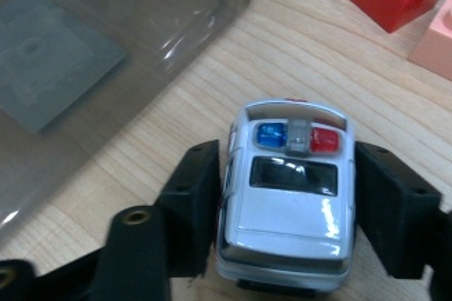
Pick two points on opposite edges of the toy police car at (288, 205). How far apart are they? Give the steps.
Real span ≈ 4.7 cm
Edge pixels: (278, 284), (302, 101)
Span in the image = sqrt((302 - 278)^2 + (284 - 101)^2) = 185 px
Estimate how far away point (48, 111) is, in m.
0.121
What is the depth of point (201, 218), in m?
0.071
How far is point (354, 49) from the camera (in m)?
0.137
